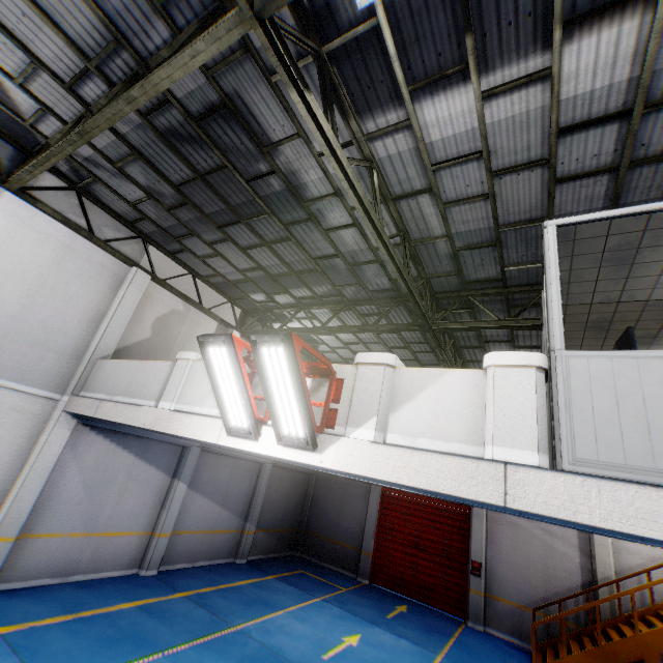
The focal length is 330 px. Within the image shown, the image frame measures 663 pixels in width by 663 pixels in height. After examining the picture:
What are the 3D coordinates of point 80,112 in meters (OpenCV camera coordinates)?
(-5.01, -4.37, 6.61)

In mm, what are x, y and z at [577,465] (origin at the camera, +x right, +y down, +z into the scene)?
(2232, 1217, 3008)

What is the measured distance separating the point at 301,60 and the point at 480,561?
1582 cm

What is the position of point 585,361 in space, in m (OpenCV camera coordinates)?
(2.56, 0.30, 3.34)

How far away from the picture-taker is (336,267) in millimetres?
9641

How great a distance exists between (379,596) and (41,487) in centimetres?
1184

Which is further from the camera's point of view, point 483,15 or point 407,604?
point 407,604

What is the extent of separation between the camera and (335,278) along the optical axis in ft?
33.3

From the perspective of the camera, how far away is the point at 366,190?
6.87m

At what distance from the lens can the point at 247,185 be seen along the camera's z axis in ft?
24.2

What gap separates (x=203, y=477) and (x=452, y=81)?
1276 centimetres

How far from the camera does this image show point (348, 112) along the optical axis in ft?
17.5

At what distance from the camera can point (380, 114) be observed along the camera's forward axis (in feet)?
17.8

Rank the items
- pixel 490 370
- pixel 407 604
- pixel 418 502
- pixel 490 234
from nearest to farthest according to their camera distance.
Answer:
pixel 490 370
pixel 490 234
pixel 407 604
pixel 418 502

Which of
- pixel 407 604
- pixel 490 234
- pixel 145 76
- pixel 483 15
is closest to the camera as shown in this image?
pixel 483 15

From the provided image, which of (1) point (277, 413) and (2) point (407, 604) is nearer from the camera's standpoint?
(1) point (277, 413)

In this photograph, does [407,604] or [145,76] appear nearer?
[145,76]

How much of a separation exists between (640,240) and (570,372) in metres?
2.20

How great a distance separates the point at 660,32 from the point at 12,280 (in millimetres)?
11861

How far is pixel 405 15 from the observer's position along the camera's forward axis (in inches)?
166

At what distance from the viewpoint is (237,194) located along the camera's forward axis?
7.77 meters

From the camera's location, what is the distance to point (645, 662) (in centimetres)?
802

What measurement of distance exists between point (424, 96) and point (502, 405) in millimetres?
4635
